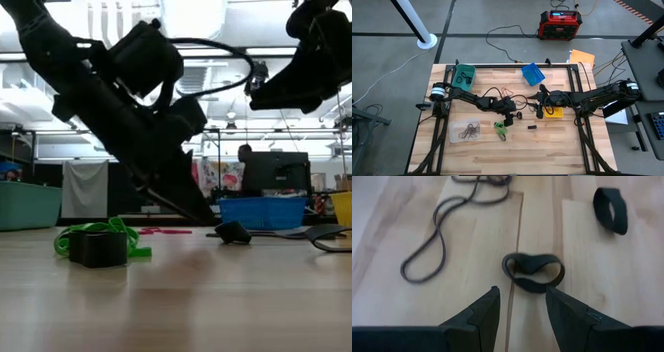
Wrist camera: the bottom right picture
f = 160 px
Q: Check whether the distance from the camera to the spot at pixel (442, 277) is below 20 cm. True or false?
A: true
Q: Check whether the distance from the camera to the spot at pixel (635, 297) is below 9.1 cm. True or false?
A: false
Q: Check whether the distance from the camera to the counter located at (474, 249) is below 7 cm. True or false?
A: false
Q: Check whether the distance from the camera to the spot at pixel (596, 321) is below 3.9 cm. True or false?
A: false
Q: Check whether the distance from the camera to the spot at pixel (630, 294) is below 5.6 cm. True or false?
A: false
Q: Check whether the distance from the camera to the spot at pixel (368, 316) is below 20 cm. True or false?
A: true
